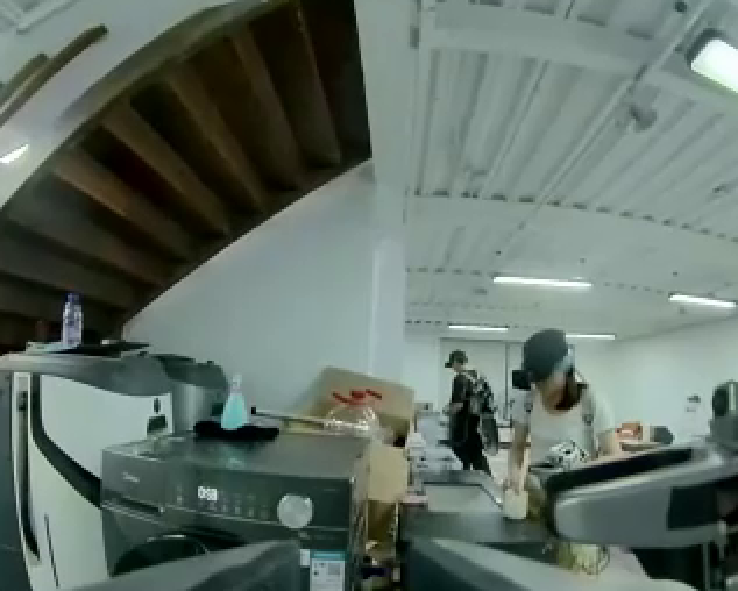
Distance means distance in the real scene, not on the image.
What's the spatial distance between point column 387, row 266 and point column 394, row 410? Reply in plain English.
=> They're about 1.15 m apart.
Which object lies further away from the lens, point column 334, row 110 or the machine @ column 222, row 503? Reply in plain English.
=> Point column 334, row 110 is deeper.
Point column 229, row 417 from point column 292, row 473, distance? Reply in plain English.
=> roughly 0.50 m
